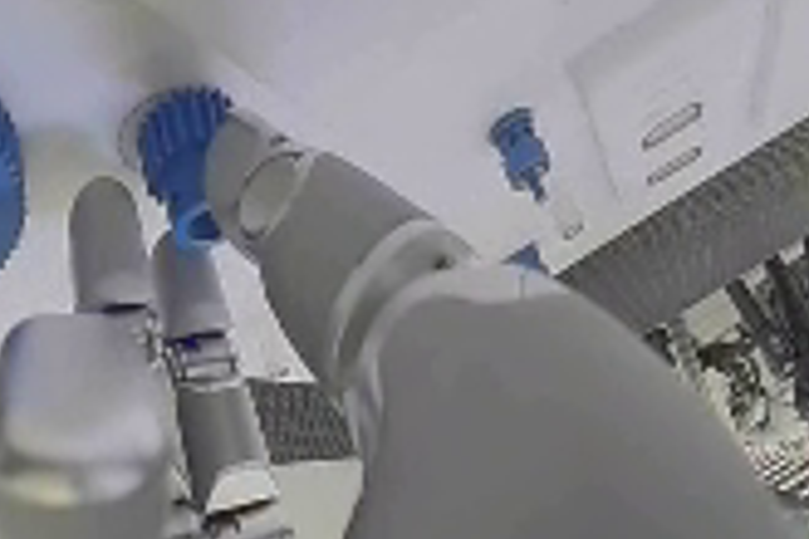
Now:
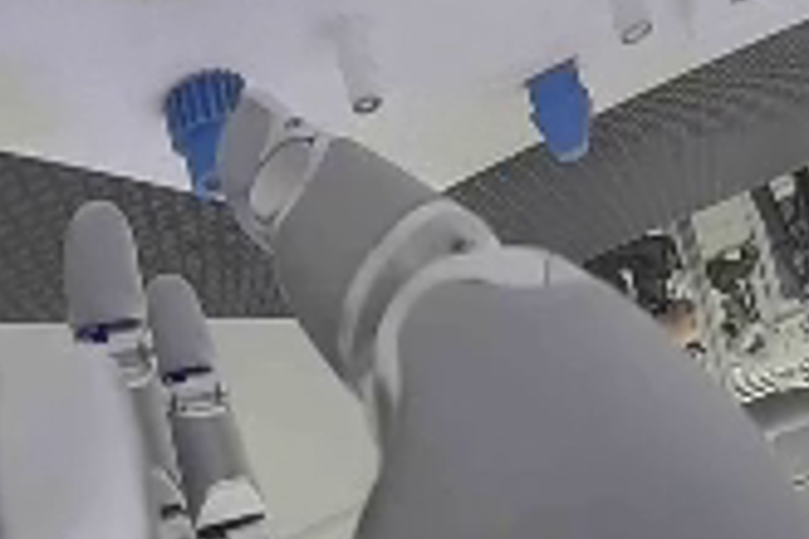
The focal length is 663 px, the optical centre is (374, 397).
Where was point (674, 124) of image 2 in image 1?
[631, 263]
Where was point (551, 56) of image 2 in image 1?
[515, 249]
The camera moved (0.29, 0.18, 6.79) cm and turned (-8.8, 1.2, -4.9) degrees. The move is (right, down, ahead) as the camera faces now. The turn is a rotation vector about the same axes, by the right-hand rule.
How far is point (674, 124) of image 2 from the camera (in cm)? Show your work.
In image 1: (631, 263)
Lens distortion: too large to triangulate
Depth: about 32.7 cm
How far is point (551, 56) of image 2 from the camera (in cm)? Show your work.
In image 1: (515, 249)
Lens distortion: too large to triangulate
Depth: about 20.6 cm
